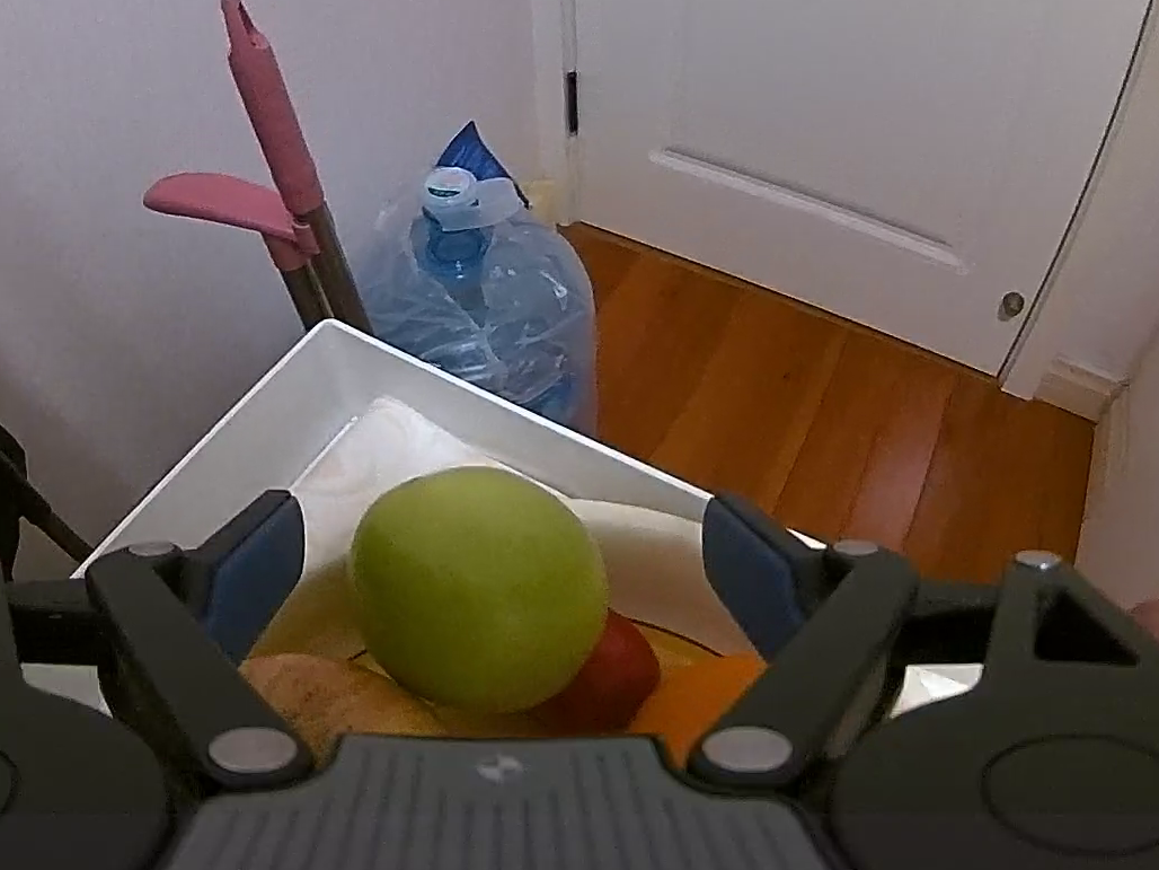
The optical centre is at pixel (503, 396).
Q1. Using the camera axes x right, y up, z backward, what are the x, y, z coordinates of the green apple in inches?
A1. (-0.2, -2.0, -6.0)

